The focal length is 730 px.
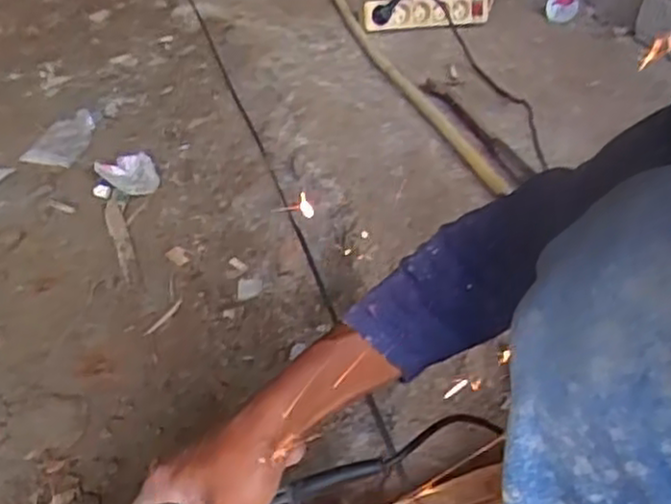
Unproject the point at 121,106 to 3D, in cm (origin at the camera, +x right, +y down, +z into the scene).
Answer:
(-36.9, -25.1, 126.0)

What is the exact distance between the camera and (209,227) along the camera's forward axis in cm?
101.2

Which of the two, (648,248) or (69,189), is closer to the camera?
(648,248)

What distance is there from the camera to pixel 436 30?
55.05 inches

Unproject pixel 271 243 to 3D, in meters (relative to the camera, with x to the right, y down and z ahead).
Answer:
(-0.083, -0.011, 0.957)

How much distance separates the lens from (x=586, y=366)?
263 millimetres

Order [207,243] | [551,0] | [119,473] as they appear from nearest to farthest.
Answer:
[119,473] → [207,243] → [551,0]

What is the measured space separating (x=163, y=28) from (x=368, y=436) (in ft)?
3.252

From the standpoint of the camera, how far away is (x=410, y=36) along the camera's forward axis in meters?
1.378

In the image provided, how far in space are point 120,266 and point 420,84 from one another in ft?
1.957

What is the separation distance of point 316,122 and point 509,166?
293 mm

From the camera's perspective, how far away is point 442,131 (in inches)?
44.16

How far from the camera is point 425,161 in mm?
1059

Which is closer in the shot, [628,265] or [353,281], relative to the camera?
[628,265]

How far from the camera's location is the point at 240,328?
88.6 centimetres

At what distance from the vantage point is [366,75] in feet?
4.154

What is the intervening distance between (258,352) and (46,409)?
0.776 ft

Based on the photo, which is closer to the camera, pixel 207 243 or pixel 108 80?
pixel 207 243

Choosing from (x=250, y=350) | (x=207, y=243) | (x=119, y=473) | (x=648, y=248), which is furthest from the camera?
(x=207, y=243)

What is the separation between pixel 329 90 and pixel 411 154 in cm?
20.7

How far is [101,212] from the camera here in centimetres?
103.5

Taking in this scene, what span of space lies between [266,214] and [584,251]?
2.404ft

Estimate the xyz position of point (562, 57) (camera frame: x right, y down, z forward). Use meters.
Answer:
(0.429, -0.367, 1.388)
